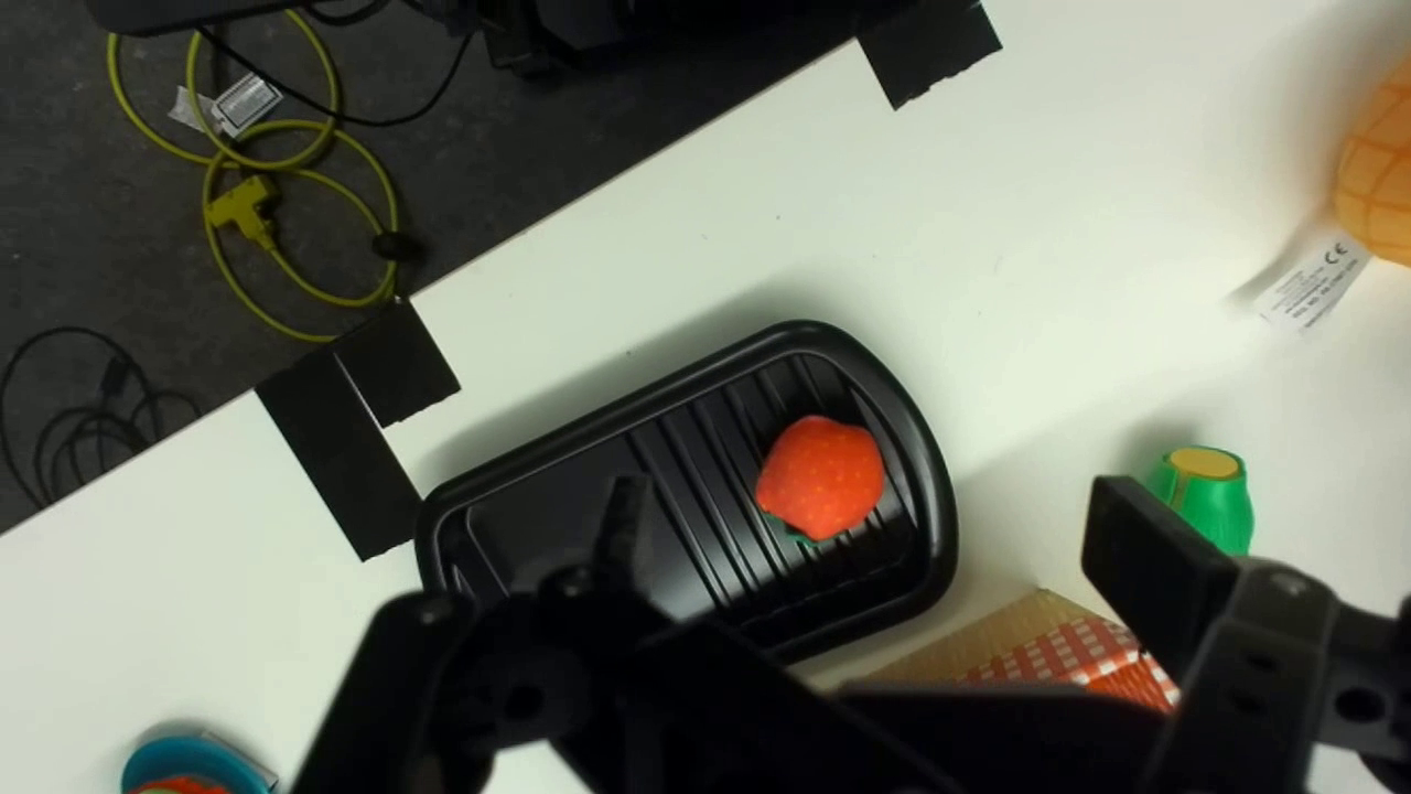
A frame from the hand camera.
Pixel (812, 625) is 1 inch above the table.
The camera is 15 inches above the table.
